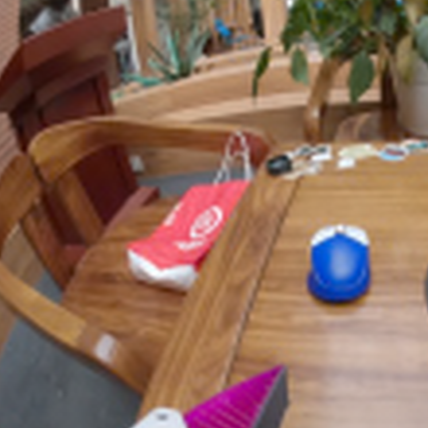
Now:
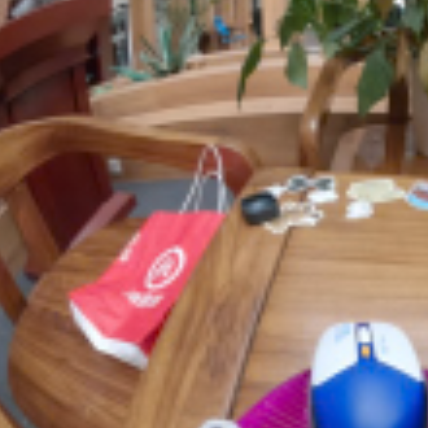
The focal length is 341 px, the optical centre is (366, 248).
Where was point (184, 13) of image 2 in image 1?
[185, 18]
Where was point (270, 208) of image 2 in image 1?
[286, 165]
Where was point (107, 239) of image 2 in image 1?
[147, 214]
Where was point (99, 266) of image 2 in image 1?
[145, 231]
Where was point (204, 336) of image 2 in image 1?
[247, 232]
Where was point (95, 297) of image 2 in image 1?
[150, 246]
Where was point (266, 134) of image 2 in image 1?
[276, 126]
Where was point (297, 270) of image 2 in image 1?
[305, 197]
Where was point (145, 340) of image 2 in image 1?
[198, 261]
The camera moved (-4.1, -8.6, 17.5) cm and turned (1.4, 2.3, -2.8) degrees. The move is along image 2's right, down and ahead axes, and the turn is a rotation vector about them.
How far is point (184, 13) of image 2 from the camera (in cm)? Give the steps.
Same point in image 1: (185, 18)
Lens distortion: too large to triangulate
Depth: about 389.9 cm
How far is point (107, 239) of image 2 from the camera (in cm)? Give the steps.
Same point in image 1: (147, 214)
Lens distortion: too large to triangulate
Depth: about 59.7 cm
